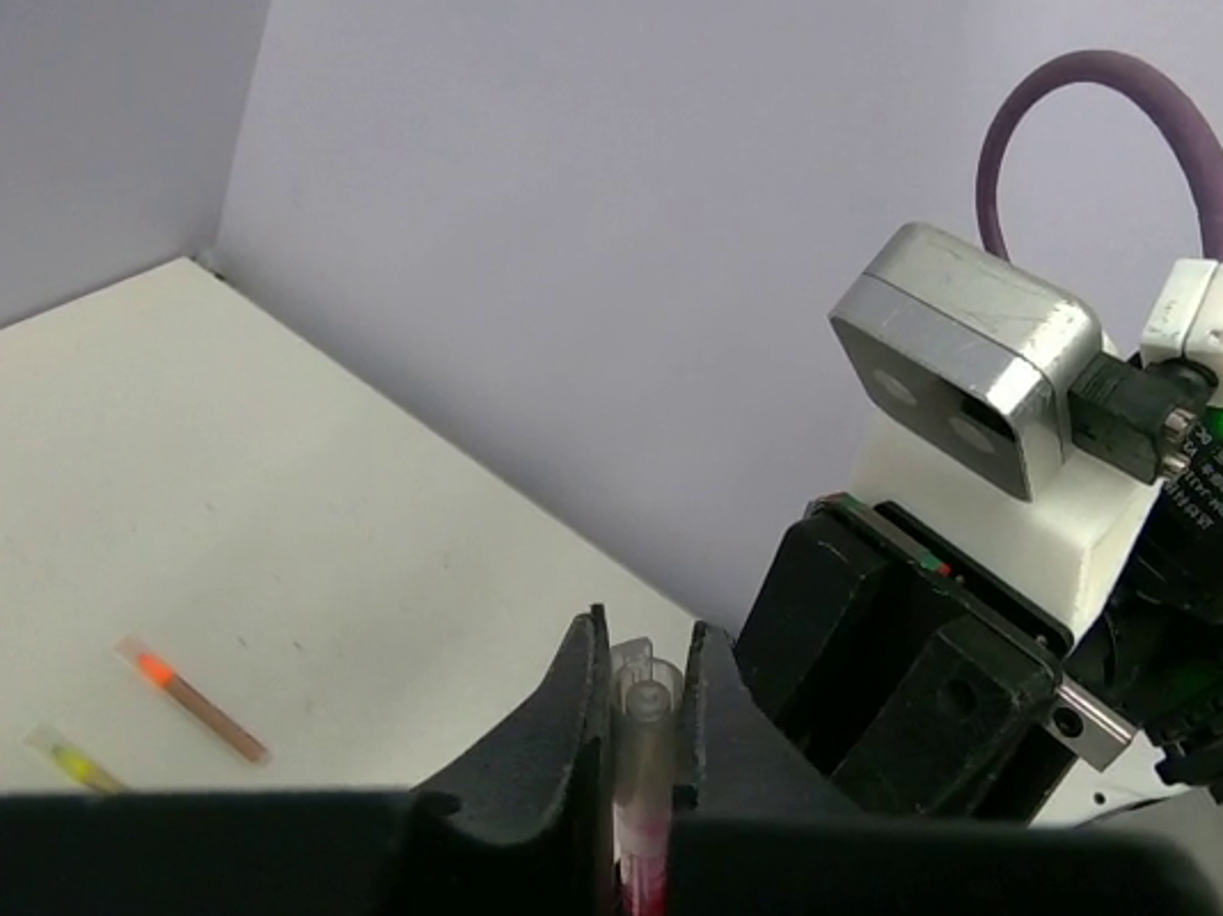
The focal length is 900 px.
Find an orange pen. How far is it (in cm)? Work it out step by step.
Location: (156, 669)
Endpoints: (122, 641), (265, 759)
Size in pixels = sqrt((265 - 122)^2 + (759 - 641)^2) = 185 px
Real size: about 12.0 cm
Depth = focal length * real size / size in pixels = 900 * 12.0 / 185 = 58.4 cm
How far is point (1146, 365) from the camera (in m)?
0.149
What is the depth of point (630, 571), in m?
0.917
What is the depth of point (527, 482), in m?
0.898
